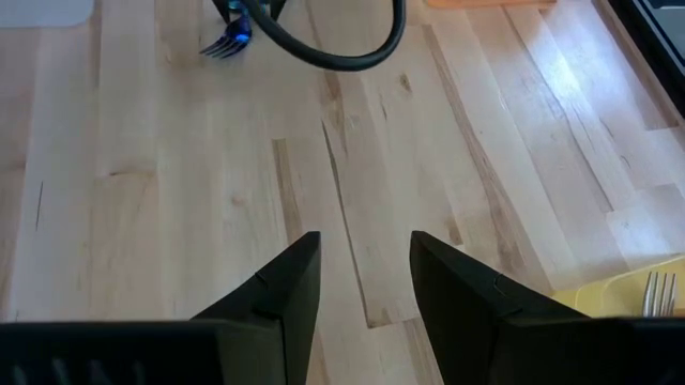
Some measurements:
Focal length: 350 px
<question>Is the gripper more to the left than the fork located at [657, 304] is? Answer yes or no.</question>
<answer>yes</answer>
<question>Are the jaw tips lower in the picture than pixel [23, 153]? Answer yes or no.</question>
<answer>yes</answer>
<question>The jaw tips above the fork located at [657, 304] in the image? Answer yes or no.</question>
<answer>yes</answer>
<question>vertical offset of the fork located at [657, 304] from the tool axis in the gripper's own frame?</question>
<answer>down: 4.7 inches</answer>
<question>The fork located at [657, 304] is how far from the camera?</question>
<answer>10.4 inches</answer>
